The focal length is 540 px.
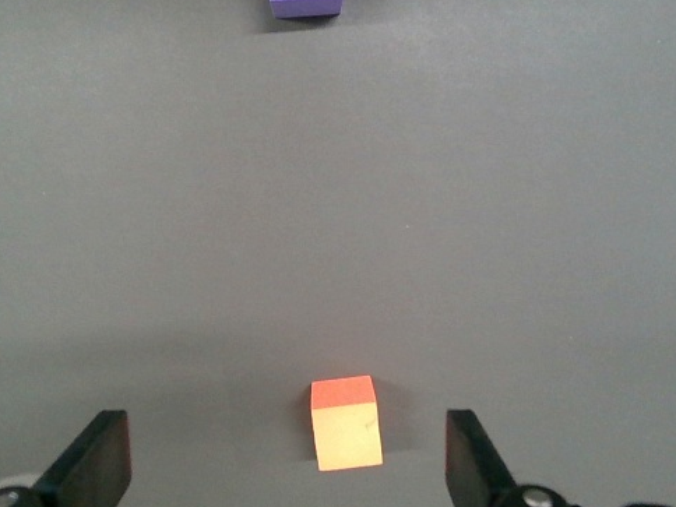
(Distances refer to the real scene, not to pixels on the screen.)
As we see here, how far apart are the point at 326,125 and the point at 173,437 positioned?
358 mm

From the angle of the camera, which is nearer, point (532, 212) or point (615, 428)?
point (532, 212)

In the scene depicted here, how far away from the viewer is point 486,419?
0.573m

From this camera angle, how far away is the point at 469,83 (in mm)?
510

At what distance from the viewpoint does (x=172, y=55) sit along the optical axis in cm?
49.3

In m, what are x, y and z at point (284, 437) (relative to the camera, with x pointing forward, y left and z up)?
(0.568, 0.057, -0.193)

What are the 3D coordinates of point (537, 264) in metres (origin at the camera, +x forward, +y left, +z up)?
(0.544, -0.197, -0.011)

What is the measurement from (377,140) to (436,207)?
0.284 feet

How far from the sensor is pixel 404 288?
1.783ft

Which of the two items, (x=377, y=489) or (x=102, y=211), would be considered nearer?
(x=102, y=211)

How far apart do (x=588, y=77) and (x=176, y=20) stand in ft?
1.279

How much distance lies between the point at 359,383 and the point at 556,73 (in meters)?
0.352

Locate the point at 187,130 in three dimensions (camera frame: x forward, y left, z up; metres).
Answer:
(0.506, 0.143, 0.118)

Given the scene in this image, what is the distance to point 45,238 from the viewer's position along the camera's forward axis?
0.520m

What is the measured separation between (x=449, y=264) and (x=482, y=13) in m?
0.238

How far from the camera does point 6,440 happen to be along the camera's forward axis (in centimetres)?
55.8

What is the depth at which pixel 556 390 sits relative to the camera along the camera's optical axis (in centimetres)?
57.0

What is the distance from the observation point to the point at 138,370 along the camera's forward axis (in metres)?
0.549

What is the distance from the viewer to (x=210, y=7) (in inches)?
19.16

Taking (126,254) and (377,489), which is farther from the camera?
(377,489)

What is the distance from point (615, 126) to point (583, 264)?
136 millimetres
